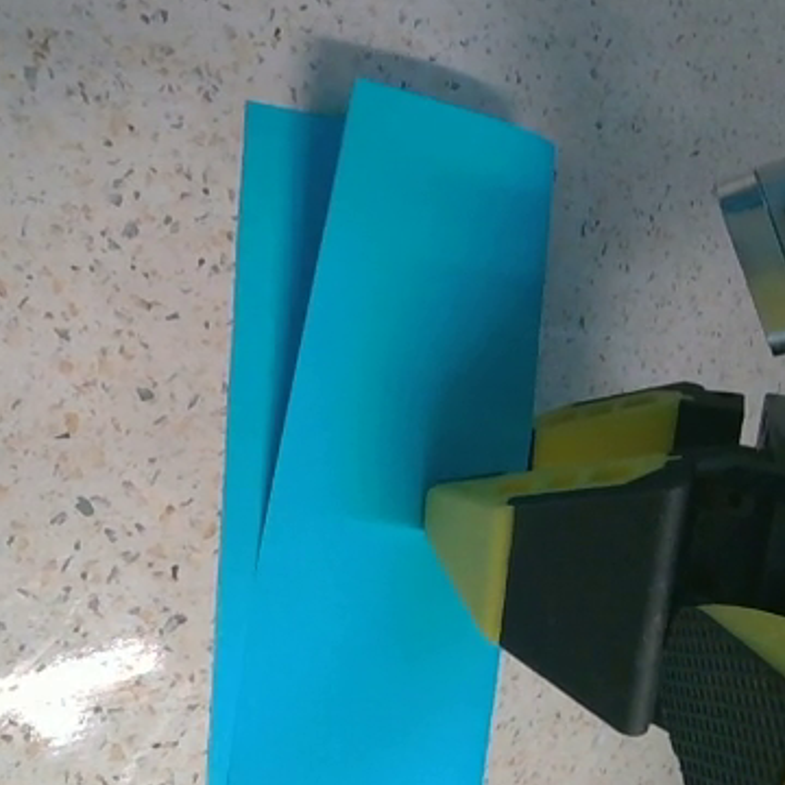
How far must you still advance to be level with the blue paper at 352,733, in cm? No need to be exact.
8 cm

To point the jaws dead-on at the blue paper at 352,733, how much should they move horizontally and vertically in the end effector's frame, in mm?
right by 12 mm, down by 126 mm

